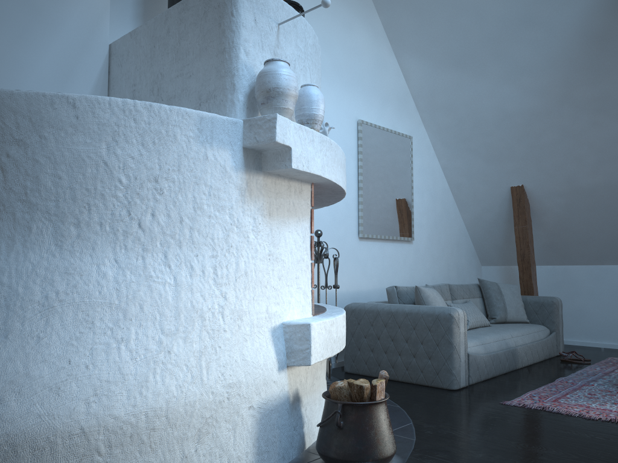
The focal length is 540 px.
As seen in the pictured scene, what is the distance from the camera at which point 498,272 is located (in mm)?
7072

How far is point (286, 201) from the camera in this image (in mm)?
2677

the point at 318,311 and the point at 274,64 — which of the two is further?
the point at 318,311

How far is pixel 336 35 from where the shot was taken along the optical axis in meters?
5.22

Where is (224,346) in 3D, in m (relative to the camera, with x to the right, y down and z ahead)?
(-0.36, 0.48, 2.24)

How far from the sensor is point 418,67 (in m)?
5.89

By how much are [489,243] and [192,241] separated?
5461 millimetres

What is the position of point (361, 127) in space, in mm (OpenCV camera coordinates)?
(524, -1045, 5374)

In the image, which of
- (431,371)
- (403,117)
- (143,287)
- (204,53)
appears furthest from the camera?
(403,117)

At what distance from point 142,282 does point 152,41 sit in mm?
1543

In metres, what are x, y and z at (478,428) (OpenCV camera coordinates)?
(0.96, 1.12, 3.04)

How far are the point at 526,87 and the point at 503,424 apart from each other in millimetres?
3595

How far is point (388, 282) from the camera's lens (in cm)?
565

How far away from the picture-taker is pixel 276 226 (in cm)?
260

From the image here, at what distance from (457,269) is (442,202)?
88 cm

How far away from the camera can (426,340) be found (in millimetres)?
4133

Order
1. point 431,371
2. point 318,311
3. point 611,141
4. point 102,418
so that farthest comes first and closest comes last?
point 611,141, point 431,371, point 318,311, point 102,418

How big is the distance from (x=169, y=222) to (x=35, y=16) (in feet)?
5.59

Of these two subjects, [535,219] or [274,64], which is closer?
[274,64]

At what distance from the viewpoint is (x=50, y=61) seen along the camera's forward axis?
3038 millimetres

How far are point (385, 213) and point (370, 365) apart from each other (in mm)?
1753

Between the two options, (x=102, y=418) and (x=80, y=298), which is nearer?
(x=102, y=418)

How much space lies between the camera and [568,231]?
20.3ft
